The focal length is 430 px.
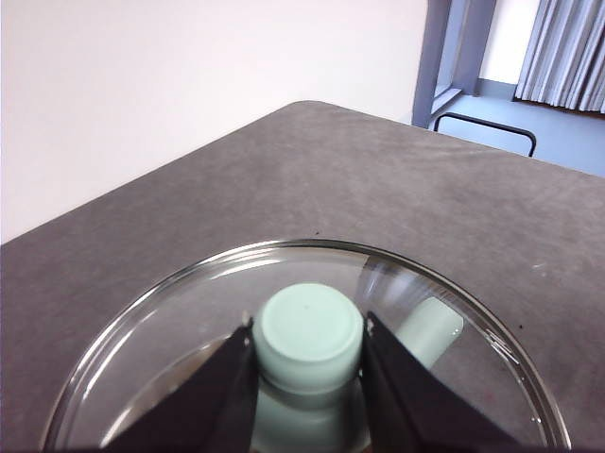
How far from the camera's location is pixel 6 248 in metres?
0.502

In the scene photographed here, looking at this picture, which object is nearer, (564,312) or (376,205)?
(564,312)

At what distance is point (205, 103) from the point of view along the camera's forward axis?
27.07 inches

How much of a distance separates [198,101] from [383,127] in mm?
329

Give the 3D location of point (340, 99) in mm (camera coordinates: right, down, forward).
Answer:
(74, -305, 1027)

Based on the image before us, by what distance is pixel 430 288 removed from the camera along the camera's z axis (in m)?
0.166

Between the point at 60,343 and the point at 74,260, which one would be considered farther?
the point at 74,260

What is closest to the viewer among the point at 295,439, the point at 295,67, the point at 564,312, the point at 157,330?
the point at 295,439

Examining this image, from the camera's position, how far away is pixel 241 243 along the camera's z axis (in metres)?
0.515

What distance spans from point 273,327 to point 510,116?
3216mm

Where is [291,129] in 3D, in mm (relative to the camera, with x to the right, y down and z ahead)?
(-33, -175, 772)

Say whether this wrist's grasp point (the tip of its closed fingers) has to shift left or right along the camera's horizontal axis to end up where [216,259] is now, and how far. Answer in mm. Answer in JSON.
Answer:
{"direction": "left", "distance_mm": 38}

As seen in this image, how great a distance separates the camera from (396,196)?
0.602 metres

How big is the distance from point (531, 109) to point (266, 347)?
3384 mm

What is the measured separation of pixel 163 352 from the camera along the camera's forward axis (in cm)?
15.6

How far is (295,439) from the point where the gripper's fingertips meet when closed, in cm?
2.9

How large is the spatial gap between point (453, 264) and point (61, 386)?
40.3 cm

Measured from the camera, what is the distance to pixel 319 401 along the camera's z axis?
10.0 centimetres

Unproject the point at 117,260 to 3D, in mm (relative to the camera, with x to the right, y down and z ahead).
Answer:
(-217, 38, 486)

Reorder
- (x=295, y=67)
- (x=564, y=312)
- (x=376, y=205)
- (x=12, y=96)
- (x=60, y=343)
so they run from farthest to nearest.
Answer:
(x=295, y=67)
(x=376, y=205)
(x=12, y=96)
(x=564, y=312)
(x=60, y=343)

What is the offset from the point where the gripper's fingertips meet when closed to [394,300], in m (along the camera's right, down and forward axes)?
(0.032, -0.001, 0.042)

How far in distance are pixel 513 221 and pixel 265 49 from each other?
1.631 ft

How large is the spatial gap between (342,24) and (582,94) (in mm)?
2565

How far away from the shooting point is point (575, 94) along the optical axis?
2.818 m

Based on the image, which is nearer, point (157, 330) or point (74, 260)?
point (157, 330)

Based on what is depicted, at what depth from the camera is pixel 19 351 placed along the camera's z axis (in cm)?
38.7

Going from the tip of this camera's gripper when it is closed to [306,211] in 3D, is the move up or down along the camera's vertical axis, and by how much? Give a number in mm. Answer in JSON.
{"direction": "up", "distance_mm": 50}
